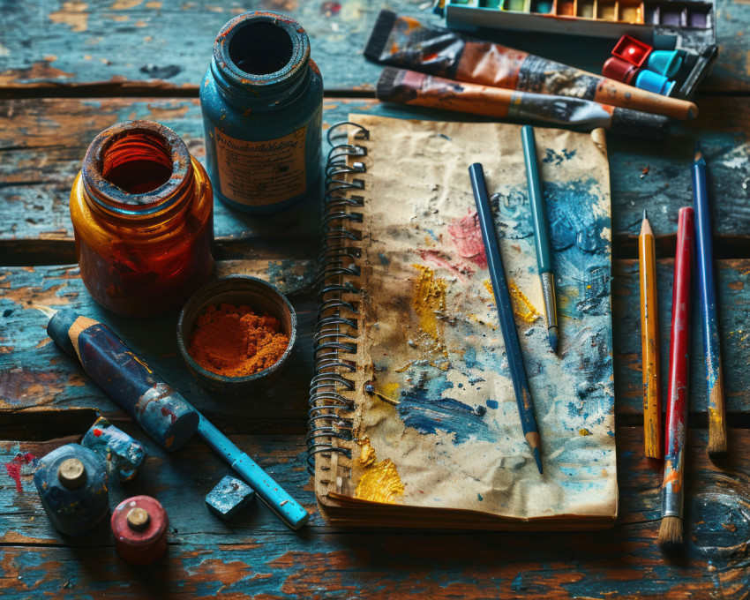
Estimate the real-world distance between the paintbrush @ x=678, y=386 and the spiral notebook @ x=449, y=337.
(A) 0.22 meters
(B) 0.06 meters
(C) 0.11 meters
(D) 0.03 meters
(C)
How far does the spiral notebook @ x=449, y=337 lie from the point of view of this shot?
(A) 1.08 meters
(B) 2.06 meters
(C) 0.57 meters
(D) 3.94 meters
(C)
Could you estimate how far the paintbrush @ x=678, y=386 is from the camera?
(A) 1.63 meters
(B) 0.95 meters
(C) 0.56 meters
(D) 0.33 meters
(C)
